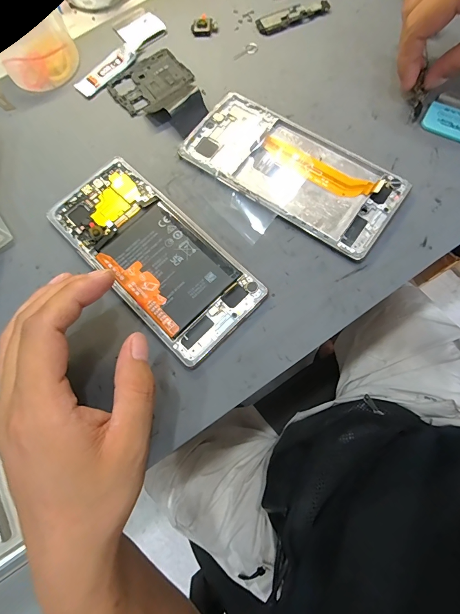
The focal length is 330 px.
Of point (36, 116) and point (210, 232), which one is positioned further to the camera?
point (36, 116)

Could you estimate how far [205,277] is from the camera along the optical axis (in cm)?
21.7

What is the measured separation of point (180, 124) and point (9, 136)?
147mm

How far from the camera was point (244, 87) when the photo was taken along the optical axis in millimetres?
270

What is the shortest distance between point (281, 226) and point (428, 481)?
10.08 inches

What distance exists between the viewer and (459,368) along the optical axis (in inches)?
18.01

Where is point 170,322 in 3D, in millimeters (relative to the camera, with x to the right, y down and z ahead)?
(-38, 10, 209)

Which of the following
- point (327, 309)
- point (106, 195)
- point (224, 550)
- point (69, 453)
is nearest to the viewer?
point (69, 453)

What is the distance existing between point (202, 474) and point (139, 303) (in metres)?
0.316

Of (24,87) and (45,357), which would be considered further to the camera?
(24,87)

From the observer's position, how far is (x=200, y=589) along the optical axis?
49.5cm

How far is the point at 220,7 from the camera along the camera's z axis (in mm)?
300

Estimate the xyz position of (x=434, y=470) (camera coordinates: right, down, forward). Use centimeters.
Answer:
(18.5, 14.8, 29.4)

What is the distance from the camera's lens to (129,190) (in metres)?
0.241

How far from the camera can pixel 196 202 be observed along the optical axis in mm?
239

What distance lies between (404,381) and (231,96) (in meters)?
0.417

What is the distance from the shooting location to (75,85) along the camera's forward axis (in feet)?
0.918

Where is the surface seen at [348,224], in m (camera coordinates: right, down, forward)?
(0.082, -0.057, 0.226)

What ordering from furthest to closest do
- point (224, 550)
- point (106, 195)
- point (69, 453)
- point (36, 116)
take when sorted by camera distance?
point (224, 550), point (36, 116), point (106, 195), point (69, 453)

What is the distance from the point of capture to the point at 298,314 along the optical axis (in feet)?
0.698

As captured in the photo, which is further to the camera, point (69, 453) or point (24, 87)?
point (24, 87)

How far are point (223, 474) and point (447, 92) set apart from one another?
468 millimetres

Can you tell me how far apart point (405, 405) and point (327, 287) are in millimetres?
325
